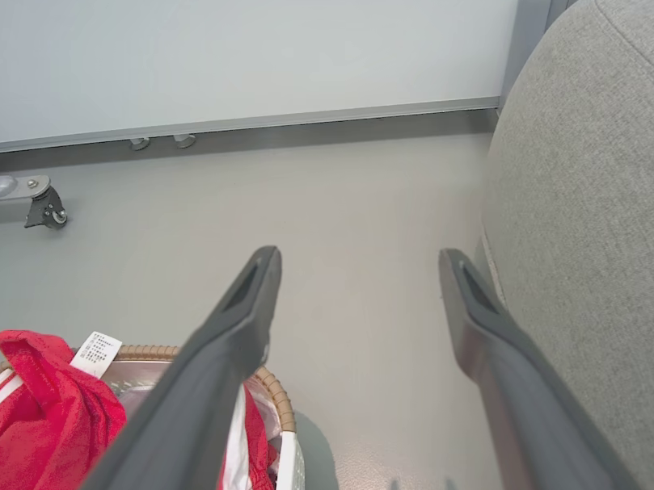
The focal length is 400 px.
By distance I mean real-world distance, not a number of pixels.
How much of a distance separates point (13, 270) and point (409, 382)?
607 millimetres

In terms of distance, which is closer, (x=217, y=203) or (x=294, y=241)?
(x=294, y=241)

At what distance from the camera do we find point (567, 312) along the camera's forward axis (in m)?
0.22

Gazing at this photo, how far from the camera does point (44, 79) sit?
0.59 m

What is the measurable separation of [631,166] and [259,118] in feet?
1.78

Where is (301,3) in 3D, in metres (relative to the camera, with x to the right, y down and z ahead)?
(-0.033, -0.309, 0.492)

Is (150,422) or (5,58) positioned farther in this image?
(5,58)

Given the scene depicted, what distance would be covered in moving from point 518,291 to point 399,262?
0.23m

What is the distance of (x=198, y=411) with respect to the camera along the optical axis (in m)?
0.07

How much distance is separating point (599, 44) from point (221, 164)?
585mm

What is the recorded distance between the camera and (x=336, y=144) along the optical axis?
2.230 ft

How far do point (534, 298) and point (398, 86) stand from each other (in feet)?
1.36

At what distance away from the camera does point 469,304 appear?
0.09m

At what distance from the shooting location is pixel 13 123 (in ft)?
2.17

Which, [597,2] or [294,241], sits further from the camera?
[294,241]

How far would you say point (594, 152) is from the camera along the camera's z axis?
0.662 feet

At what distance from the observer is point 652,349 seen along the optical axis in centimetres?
15.7

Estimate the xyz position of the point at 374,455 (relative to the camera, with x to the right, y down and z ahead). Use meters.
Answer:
(0.047, 0.204, 0.391)

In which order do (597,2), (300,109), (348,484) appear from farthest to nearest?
1. (300,109)
2. (348,484)
3. (597,2)

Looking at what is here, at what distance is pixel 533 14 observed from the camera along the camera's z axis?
471mm

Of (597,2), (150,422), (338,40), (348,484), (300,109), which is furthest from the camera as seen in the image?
(300,109)

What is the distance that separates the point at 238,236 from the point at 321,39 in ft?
0.98

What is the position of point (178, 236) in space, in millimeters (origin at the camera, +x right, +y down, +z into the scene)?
(-223, -14, 607)
